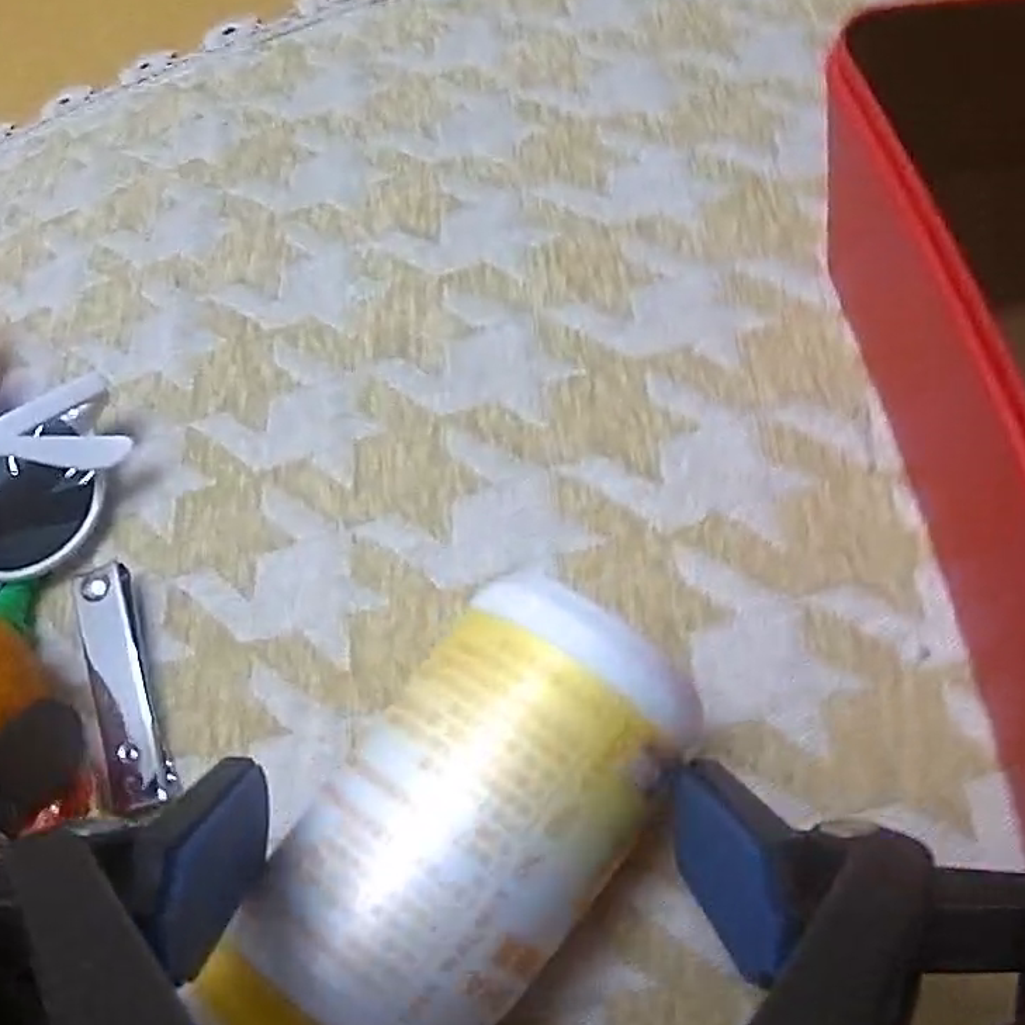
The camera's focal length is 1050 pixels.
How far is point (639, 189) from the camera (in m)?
0.256
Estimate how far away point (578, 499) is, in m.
0.217
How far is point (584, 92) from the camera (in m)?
0.280
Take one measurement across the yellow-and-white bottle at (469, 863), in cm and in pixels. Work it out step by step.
True size ≈ 4.1 cm
Edge pixels: (350, 772), (566, 938)
Size in the image = √((566 − 350)² + (938 − 772)²) = 272 px
